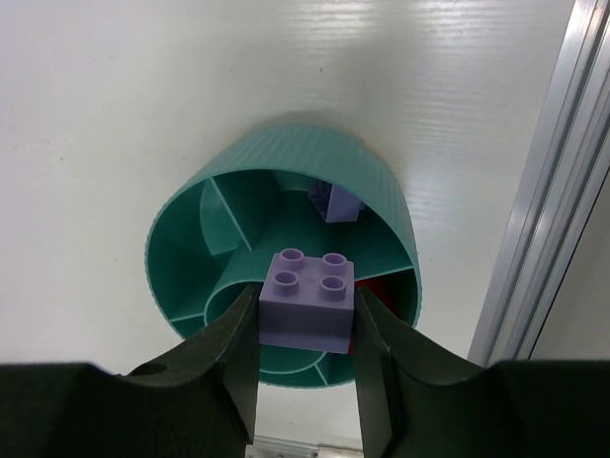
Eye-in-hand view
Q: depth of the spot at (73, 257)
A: I'd estimate 35.2cm.
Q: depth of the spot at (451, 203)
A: I'd estimate 26.3cm.
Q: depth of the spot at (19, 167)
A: I'd estimate 31.2cm.
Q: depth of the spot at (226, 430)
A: I'd estimate 7.8cm.
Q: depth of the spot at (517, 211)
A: I'd estimate 26.5cm.
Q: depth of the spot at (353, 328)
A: I'd estimate 12.9cm.
